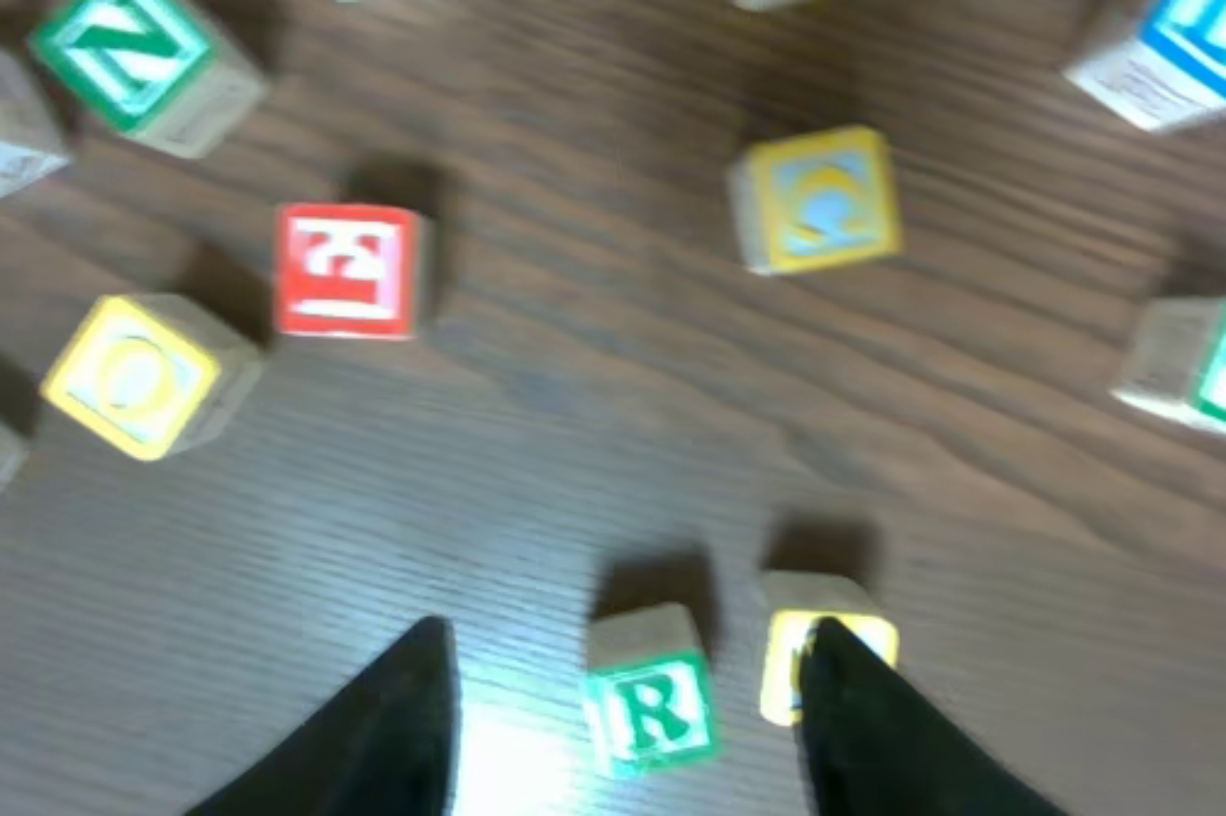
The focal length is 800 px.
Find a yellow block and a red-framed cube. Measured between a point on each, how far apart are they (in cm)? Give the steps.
Yellow block: at (135, 378), depth ≈ 18.2 cm
Red-framed cube: at (352, 247), depth ≈ 18.1 cm
Gap across the image ≈ 5.9 cm
Depth gap = 18.2 − 18.1 = 0.1 cm
Total distance = √(gap across the image² + depth gap²) = √(5.9² + 0.1²) = 5.9 cm
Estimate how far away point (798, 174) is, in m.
0.184
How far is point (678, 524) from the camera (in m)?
0.223
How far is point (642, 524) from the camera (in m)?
0.222
